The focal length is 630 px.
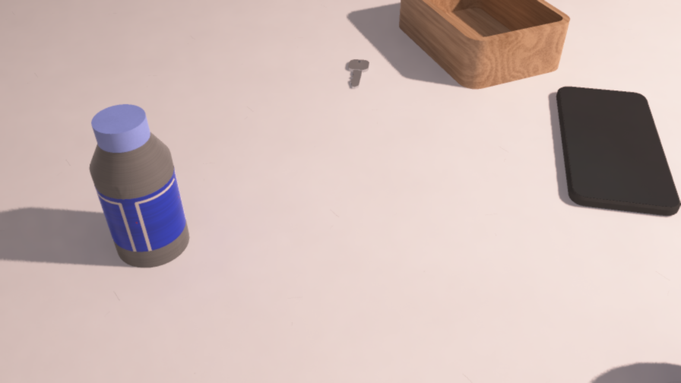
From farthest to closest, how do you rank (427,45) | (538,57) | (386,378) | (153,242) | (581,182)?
(427,45) → (538,57) → (581,182) → (153,242) → (386,378)

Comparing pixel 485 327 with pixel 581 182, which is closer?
pixel 485 327

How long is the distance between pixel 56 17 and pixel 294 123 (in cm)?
33.9

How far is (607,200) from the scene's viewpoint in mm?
439

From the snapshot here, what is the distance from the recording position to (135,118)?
1.170 ft

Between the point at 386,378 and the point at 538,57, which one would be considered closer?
the point at 386,378

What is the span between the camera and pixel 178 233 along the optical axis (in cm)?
40.3

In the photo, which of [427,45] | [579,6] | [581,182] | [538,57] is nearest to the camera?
[581,182]

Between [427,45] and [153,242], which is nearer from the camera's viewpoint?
[153,242]

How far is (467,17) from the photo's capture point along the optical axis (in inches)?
26.33

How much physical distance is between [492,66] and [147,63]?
0.325 metres

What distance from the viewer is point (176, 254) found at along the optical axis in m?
0.409

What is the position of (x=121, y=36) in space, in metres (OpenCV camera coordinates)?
(-0.226, -0.160, 0.648)

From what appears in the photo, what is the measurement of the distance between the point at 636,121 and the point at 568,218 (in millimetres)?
135

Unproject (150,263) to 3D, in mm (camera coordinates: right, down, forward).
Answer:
(-121, 46, 401)

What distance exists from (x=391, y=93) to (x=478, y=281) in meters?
0.224

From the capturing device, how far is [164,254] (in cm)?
40.2

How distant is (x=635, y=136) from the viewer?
495mm

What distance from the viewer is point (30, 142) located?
0.508 metres

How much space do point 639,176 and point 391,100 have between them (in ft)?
0.687

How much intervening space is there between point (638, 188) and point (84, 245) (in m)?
0.387

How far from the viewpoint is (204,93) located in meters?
0.563

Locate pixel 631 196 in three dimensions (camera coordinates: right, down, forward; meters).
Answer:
(0.205, 0.003, 0.441)
